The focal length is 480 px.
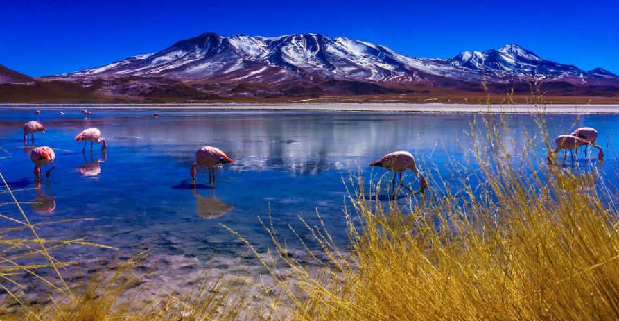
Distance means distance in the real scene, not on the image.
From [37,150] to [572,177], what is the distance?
750 cm

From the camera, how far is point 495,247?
2010mm

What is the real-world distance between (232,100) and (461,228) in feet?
208

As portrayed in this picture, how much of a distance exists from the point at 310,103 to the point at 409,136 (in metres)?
37.3

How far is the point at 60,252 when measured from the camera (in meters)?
3.99

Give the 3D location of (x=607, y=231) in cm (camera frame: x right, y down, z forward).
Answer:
(110, 26, 177)

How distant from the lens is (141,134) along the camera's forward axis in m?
15.1

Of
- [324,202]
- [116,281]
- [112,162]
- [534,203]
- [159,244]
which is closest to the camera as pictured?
[534,203]

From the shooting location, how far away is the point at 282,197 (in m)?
6.04

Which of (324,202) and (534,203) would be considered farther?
(324,202)

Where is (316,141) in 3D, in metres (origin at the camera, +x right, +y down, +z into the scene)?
(0.18, -0.48, 12.50)

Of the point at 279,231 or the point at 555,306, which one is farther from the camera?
the point at 279,231

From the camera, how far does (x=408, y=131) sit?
1519 cm

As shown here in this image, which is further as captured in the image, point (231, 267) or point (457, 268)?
point (231, 267)

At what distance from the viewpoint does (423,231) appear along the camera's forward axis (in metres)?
2.32

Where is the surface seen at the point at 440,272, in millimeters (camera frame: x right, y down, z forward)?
(527, 449, 1940)

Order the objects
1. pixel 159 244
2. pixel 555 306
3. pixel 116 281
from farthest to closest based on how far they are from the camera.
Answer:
pixel 159 244 → pixel 116 281 → pixel 555 306

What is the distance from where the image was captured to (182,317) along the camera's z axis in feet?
8.69

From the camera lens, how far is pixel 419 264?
2135mm

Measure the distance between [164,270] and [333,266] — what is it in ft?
4.11

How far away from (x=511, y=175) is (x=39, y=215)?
489 centimetres

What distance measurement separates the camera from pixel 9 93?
67.3 m

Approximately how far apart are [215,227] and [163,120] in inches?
724
